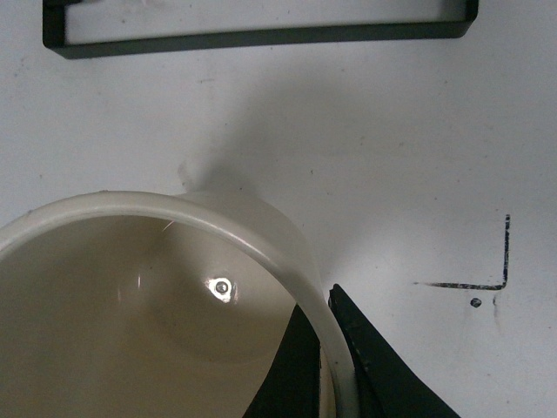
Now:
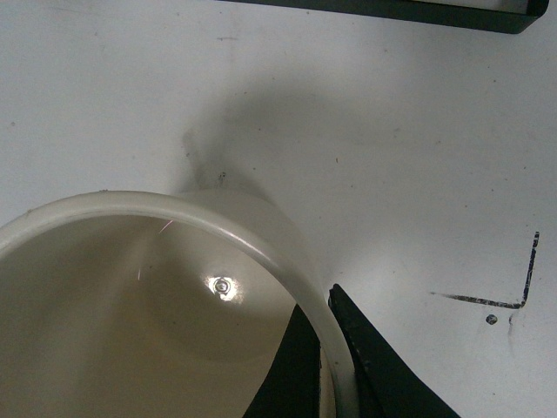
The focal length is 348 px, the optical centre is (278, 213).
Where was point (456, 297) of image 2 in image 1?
[439, 284]
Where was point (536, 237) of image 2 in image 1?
[507, 219]
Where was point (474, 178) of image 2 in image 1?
[440, 171]
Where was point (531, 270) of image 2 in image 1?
[507, 251]
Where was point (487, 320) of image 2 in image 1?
[472, 303]
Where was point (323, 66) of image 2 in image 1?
[290, 91]
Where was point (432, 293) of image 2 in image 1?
[415, 283]
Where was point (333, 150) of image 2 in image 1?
[308, 163]
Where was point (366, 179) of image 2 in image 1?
[340, 186]
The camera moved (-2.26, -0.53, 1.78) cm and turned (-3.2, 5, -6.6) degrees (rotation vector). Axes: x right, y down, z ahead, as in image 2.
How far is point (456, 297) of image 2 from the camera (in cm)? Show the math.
Match in image 1: (439, 284)
Lens distortion: small
With the camera's turn undone = (439, 284) rotated by (3.2, -5, 6.6) degrees = (394, 277)
Parallax in x = 394 - 456 = -62 px
Pixels from centre = 394 - 278 = 116 px
Depth = (focal length * move right - pixels from centre * move ahead) / parallax = (348 * (-2.26) - 116 * 1.78) / (-62) = (-786.48 - 206.48) / (-62) = -992.96 / (-62) = 16.0 cm
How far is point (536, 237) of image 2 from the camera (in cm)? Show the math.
Match in image 1: (507, 219)
Lens distortion: small
With the camera's turn undone = (507, 219) rotated by (3.2, -5, 6.6) degrees = (465, 223)
Parallax in x = 465 - 536 = -71 px
Pixels from centre = 465 - 278 = 187 px
Depth = (focal length * move right - pixels from centre * move ahead) / parallax = (348 * (-2.26) - 187 * 1.78) / (-71) = (-786.48 - 332.86) / (-71) = -1119.34 / (-71) = 15.8 cm
